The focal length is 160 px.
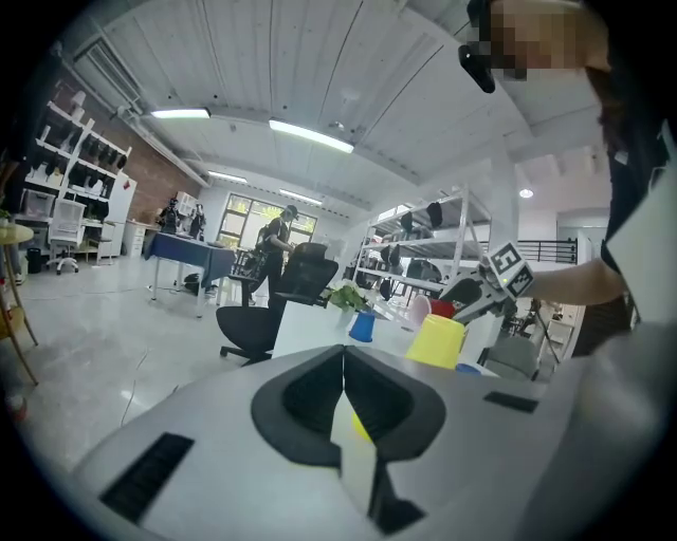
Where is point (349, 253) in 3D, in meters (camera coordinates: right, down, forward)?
(0.288, -0.568, 5.483)

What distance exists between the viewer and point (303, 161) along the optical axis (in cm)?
297.5

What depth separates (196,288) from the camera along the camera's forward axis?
1.960 m

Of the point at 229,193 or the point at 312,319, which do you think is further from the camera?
the point at 229,193

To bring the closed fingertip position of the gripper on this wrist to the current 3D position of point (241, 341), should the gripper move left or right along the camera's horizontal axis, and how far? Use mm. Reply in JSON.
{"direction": "left", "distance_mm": 543}

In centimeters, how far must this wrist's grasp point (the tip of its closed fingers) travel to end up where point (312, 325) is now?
35.7

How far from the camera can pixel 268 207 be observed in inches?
184.18

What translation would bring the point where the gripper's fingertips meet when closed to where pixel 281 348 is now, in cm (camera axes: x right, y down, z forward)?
(-12.4, 10.2, 17.5)

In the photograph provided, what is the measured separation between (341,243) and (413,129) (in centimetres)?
407.2

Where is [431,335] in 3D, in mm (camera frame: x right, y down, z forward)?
(97, 71, 152)

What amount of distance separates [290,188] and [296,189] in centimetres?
20.2

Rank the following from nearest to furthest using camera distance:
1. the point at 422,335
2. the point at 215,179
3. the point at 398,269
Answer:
1. the point at 422,335
2. the point at 398,269
3. the point at 215,179

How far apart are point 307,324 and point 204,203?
20.969 feet

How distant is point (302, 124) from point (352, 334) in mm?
2910

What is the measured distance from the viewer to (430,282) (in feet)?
4.340

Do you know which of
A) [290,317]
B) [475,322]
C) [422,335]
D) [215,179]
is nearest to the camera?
[422,335]

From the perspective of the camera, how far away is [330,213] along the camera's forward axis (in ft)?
17.185

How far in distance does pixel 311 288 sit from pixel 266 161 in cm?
367.2

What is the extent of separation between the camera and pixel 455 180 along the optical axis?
199.0cm

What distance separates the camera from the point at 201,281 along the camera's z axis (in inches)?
53.18

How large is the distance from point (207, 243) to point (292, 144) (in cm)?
228.6

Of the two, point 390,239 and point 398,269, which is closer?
point 398,269

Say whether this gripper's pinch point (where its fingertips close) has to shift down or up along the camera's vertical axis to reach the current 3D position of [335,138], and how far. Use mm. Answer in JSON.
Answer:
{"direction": "up", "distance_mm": 1777}

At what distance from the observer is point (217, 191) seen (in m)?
4.308

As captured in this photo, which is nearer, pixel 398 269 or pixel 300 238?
pixel 398 269

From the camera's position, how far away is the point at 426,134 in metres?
1.601

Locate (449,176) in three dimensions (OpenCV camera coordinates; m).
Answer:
(1.646, -1.418, 1.974)
